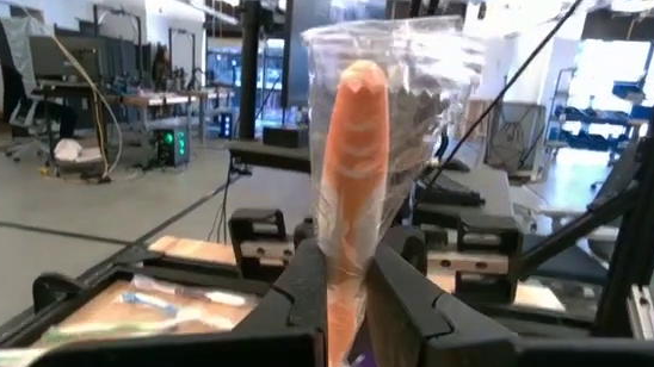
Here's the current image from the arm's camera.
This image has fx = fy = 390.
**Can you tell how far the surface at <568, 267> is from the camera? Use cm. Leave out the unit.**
182.6

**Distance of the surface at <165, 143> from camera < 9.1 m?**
yes

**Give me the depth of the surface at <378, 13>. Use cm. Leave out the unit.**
142.4

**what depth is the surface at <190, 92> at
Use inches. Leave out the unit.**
193.4

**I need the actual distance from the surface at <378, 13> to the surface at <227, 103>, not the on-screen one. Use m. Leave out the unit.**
4.155

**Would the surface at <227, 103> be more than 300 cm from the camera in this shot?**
yes

